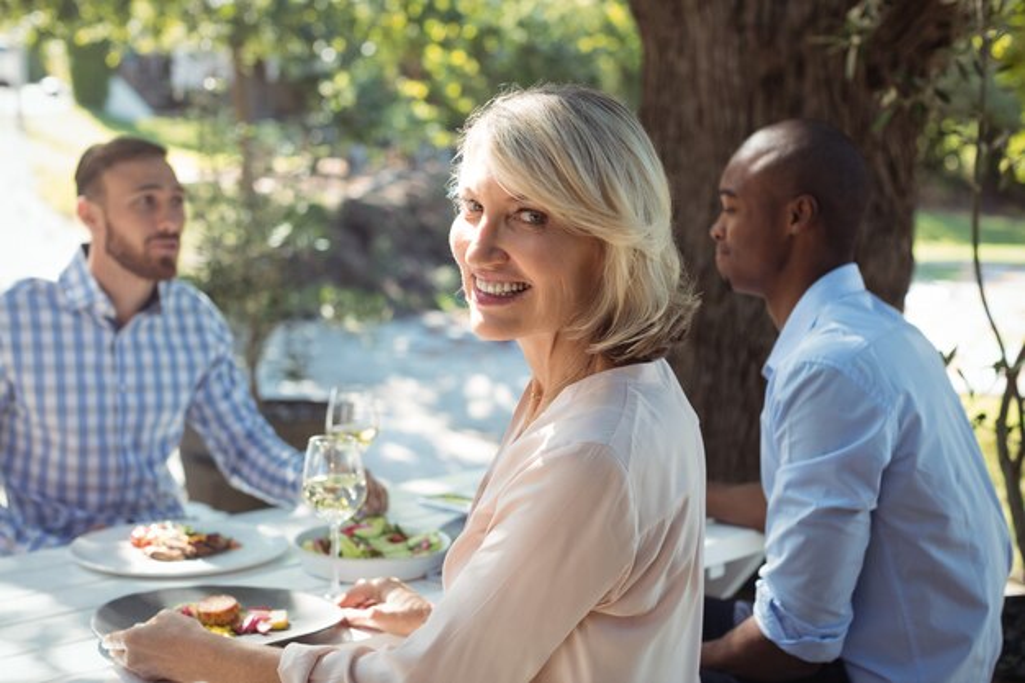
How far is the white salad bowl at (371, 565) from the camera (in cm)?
262.9
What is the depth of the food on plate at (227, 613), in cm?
221.9
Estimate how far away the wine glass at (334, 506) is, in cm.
245.1
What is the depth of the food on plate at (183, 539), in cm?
273.4
